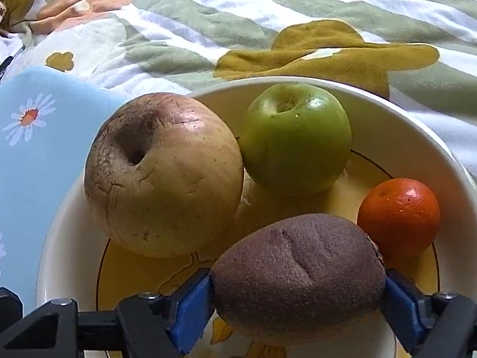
[request] For the bowl located at <81, 266> to end up at the green apple, does it shift right or left?
Options: left | right
[reply] right
[request] Is the green apple less wide than 8.9 centimetres?
Options: No | Yes
[reply] Yes
[request] In terms of the image's left and right, which way does the orange located at <398, 212> go to reach the bowl located at <81, 266>?
Options: left | right
[reply] left
[request] If someone slid the orange located at <398, 212> over to the green apple, would it travel up or down in the frame?
Options: up | down
[reply] up
[request] To put the bowl located at <81, 266> at the green apple, which way in the frame must it move? Answer with up or down.
Options: down | up
[reply] up
